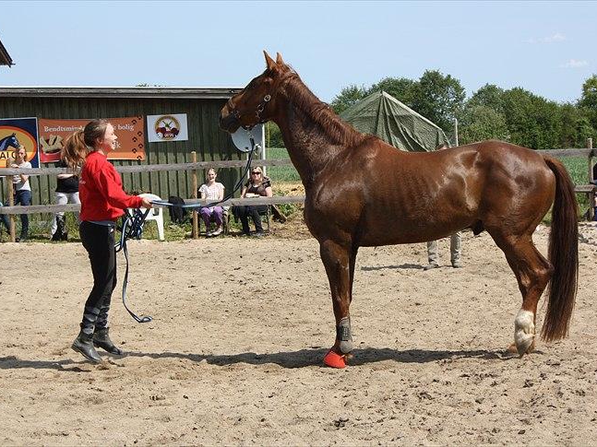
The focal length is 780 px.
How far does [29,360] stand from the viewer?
6.60 m

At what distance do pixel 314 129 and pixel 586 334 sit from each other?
2899mm

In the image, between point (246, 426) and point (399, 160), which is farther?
point (399, 160)

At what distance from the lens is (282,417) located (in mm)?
4697

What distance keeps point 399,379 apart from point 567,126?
51.6m

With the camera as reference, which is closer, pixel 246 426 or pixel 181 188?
pixel 246 426

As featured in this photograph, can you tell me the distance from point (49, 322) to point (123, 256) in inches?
154

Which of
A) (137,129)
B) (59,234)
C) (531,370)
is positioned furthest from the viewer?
(137,129)

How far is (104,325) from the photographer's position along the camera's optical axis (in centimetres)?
659

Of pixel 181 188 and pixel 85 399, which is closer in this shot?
pixel 85 399

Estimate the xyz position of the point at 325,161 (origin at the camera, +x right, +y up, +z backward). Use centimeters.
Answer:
(21, 50, -624)

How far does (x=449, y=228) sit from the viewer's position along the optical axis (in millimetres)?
6076

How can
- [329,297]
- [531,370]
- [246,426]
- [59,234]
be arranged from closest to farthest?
[246,426], [531,370], [329,297], [59,234]

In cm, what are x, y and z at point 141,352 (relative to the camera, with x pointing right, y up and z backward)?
(-137, -113, -684)

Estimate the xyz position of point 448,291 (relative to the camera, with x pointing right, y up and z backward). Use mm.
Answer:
(1706, -774, -8794)

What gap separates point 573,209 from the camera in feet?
20.1

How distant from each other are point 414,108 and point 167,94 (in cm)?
3662

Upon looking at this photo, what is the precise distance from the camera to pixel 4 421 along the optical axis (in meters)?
4.79

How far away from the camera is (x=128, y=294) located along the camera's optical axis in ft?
31.1

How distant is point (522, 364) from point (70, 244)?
31.3ft

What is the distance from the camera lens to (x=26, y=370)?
6211mm

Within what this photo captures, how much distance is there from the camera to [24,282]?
33.4 ft

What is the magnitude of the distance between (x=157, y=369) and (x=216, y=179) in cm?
1098
